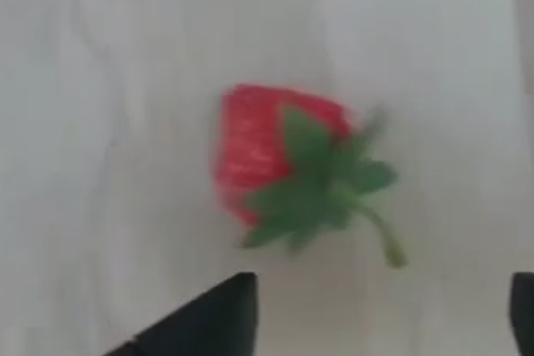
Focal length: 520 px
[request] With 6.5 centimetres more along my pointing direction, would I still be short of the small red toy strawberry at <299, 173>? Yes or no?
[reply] No
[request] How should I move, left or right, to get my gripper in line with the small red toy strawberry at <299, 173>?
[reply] The small red toy strawberry at <299, 173>? left.
